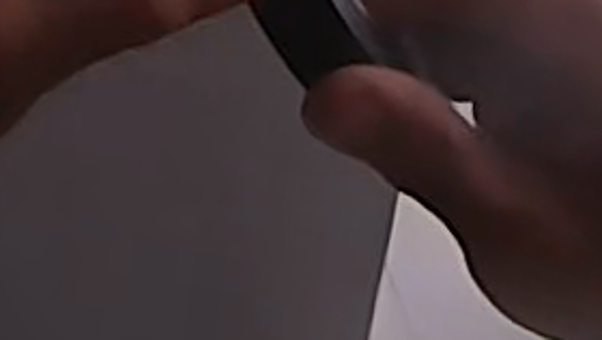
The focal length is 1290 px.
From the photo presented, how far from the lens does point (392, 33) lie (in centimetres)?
31.9

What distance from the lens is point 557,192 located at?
0.302 m

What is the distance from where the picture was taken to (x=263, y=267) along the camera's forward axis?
3.757 feet

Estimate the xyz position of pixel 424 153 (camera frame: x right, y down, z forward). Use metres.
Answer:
(0.028, -0.004, 0.294)

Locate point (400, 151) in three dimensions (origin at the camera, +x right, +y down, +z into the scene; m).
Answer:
(0.022, -0.004, 0.291)

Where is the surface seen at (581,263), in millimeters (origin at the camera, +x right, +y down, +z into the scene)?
(67, 22, 311)

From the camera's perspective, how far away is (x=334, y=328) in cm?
115.7

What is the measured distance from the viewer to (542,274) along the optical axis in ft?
1.026

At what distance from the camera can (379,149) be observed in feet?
0.949

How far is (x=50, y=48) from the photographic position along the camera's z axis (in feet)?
0.865

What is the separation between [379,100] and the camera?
285mm

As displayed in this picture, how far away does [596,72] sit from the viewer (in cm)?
30.3

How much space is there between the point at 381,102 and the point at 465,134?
0.075ft
